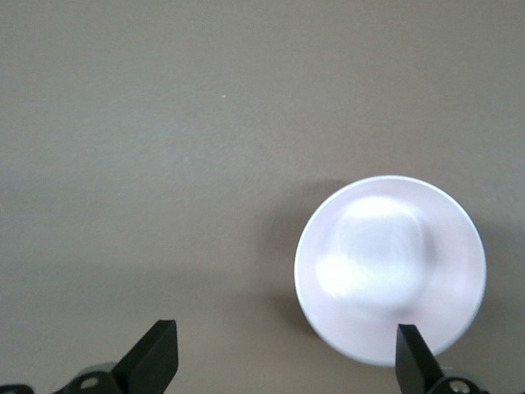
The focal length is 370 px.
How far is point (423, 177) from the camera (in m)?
0.277
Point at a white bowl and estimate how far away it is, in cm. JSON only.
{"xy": [389, 256], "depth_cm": 26.8}
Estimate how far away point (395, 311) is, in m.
0.267
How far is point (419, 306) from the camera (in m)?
0.263
